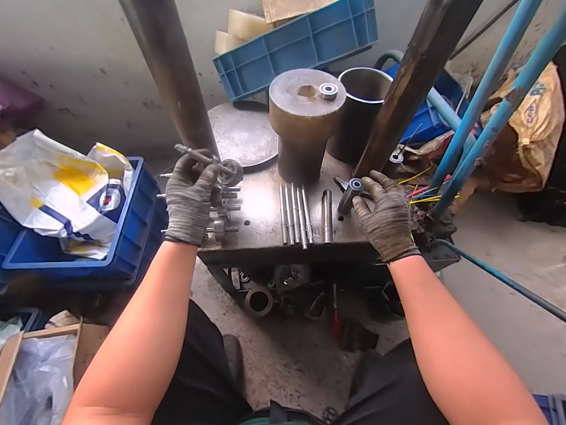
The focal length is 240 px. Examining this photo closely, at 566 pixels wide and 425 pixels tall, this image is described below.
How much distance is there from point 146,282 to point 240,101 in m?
0.57

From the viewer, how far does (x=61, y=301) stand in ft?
2.62

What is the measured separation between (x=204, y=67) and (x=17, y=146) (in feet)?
2.08

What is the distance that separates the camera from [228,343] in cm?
77.8

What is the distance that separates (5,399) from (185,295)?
56.9cm

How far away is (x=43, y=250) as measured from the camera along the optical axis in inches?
29.32

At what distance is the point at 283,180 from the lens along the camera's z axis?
619mm

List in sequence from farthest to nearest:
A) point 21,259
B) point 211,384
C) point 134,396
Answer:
1. point 21,259
2. point 211,384
3. point 134,396

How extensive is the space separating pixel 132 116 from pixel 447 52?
1.18m

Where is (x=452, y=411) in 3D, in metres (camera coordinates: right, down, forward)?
(0.226, 0.266, 0.319)

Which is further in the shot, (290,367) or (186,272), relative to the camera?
(290,367)

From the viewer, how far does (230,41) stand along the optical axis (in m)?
0.74

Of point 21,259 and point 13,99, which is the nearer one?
point 21,259

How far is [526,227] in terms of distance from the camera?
1.07 metres

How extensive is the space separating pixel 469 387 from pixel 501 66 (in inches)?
20.43

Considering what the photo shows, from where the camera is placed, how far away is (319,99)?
0.45 metres

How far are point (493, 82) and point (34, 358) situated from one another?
118.0cm

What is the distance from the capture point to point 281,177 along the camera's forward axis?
624 mm

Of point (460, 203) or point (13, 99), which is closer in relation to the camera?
point (13, 99)

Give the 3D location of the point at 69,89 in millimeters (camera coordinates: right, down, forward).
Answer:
(-833, -480, 928)

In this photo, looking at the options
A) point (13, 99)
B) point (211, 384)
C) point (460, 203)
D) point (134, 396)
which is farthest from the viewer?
point (460, 203)

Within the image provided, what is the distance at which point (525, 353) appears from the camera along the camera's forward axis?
869mm

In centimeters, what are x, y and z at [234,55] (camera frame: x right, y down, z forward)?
(-13.1, -42.1, 64.0)
